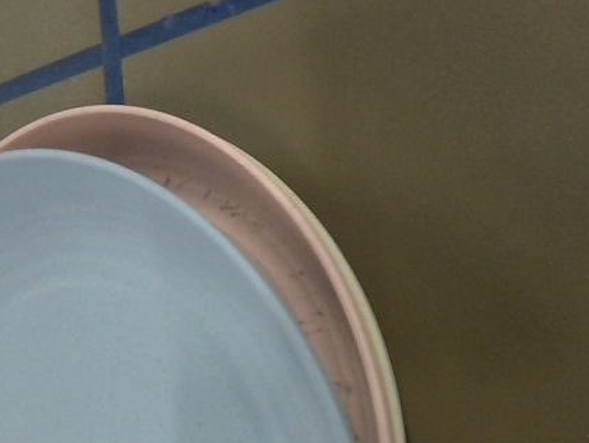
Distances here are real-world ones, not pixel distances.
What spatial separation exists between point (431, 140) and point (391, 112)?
1.7cm

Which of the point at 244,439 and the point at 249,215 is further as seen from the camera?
the point at 249,215

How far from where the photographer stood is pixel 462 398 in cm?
19.3

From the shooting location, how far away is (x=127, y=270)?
208mm

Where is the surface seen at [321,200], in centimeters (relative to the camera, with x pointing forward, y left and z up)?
(22.0, -0.9, 0.7)

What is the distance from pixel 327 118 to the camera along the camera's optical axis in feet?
0.727

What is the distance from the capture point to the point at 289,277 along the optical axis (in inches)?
8.22

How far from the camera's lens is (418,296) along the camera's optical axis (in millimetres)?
201

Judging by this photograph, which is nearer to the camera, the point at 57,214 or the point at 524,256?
the point at 524,256

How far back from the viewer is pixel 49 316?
0.222 m

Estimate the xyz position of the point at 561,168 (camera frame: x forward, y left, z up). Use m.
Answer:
(0.184, -0.077, 0.015)

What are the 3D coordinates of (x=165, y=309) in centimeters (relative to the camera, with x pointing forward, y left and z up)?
(20.3, 4.0, -2.8)

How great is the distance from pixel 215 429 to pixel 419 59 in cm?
13.2

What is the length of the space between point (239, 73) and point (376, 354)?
11.8cm

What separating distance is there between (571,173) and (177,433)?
0.465 ft

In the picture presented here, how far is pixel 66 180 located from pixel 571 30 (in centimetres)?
15.8

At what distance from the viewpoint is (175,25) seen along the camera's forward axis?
0.258 metres

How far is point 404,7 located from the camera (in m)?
0.211

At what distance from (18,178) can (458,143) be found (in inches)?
5.44

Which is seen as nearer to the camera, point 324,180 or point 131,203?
point 131,203

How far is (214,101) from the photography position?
0.245 meters
